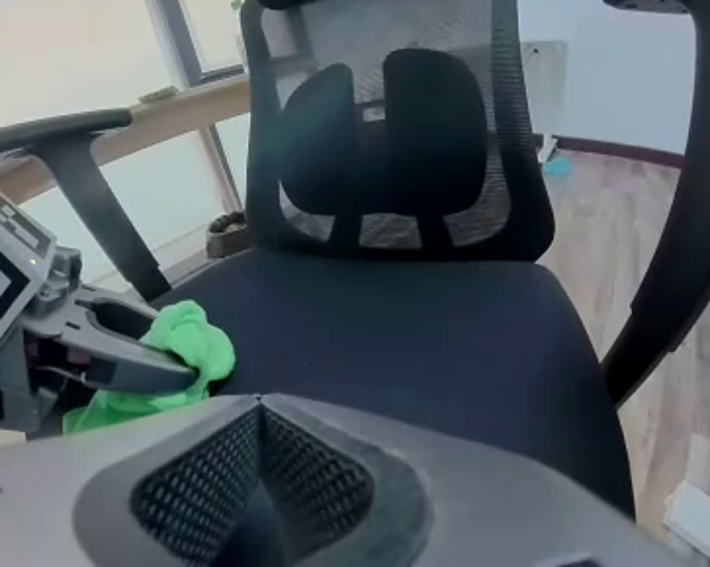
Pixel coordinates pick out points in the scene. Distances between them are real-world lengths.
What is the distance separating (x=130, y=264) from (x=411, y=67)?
1.575 feet

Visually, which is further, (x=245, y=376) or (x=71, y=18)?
(x=71, y=18)

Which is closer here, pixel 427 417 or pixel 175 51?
pixel 427 417

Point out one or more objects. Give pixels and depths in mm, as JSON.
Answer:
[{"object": "seat", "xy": [419, 315], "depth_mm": 296}, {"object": "cloth", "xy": [184, 341], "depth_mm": 182}]

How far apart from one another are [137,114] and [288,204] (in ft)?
1.131

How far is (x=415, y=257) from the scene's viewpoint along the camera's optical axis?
0.517m

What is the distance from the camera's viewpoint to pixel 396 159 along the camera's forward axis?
41.1 centimetres

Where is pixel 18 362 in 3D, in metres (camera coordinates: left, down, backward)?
(0.179, 0.051, -0.093)

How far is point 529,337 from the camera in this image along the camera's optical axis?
0.792ft

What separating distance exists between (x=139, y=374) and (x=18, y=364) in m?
0.077

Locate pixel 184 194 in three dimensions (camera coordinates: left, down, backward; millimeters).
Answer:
(934, -503, -1414)

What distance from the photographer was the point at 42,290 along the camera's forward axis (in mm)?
110

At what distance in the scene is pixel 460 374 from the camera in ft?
0.731

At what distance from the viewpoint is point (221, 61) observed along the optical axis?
1356mm

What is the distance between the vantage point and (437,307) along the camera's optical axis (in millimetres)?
302

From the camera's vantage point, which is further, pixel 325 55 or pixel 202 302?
pixel 325 55

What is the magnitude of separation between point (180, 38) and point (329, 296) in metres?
1.778

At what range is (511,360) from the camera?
0.224 m
